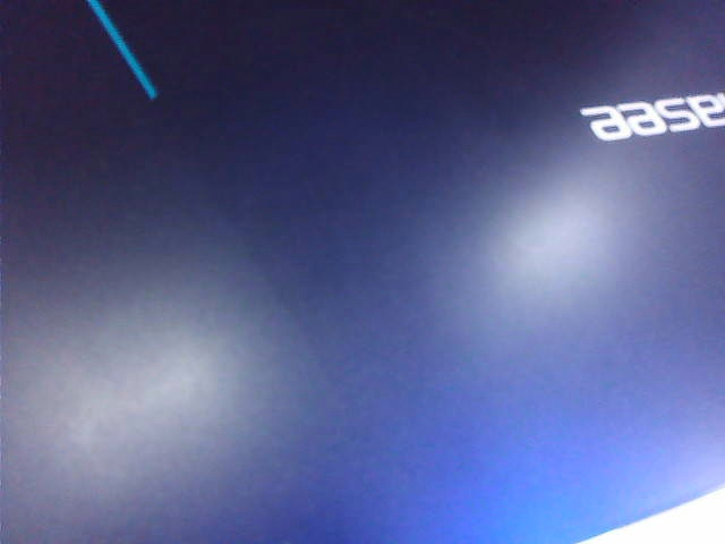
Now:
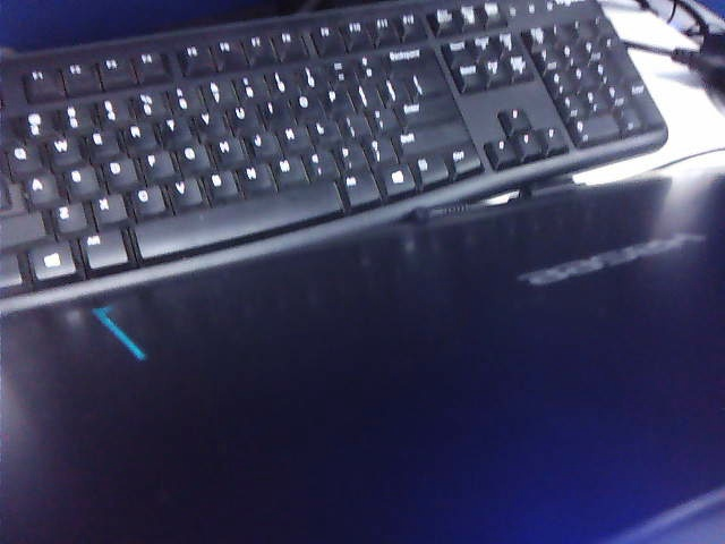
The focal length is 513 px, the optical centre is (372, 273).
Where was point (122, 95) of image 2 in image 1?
out of view
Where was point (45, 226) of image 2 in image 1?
out of view
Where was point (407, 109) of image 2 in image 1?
out of view
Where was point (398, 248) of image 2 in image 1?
out of view
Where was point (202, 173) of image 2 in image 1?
out of view
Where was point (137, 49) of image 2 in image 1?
out of view
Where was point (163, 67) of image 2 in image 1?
out of view
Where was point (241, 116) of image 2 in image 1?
out of view
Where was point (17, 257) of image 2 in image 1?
out of view
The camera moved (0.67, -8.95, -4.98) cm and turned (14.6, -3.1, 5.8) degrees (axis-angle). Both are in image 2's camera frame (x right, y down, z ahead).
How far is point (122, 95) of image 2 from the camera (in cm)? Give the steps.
In image 1: out of view, so can't triangulate
Depth by eye ~ 29.4 cm
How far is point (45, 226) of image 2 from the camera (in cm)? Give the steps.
In image 1: out of view, so can't triangulate
Depth by eye ~ 26.4 cm
